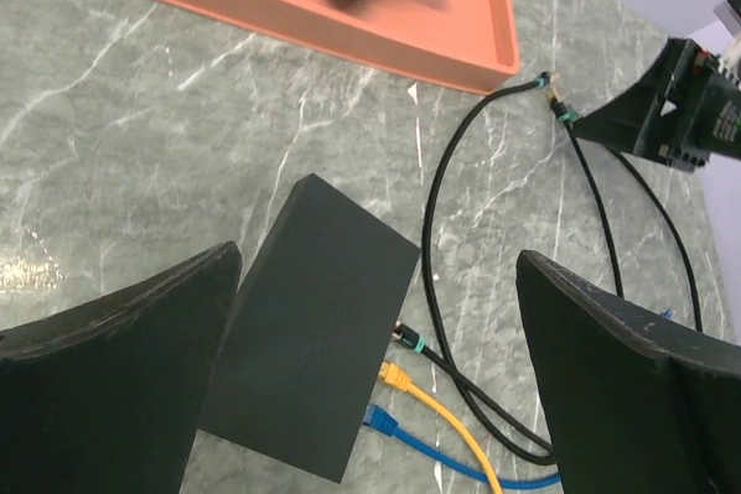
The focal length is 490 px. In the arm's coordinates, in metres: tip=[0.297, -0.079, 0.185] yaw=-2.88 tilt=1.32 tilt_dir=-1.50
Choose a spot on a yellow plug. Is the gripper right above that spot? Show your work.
Yellow plug: at (394, 377)
Going straight down, the gripper lands at: (207, 316)
Offset right in the image ≈ 0.123 m
Offset up in the image ≈ -0.030 m
Image right, in the arm's axes = (cos(yaw), sin(yaw)) = (cos(-2.88), sin(-2.88)) = (-0.966, -0.259)
Image up, in the arm's axes = (-sin(yaw), cos(yaw)) = (0.259, -0.966)
Move = offset right × image right + offset up × image up = 0.123 × (-0.966, -0.259) + (-0.030) × (0.259, -0.966) = (-0.127, -0.003) m
Goal = tip + move = (0.297, -0.079) + (-0.127, -0.003) = (0.170, -0.082) m
Length of the move = √((-0.127)² + (-0.003)²) = 0.127 m
Lined up (within 0.02 m)? 0.127 ≥ 0.02, so no
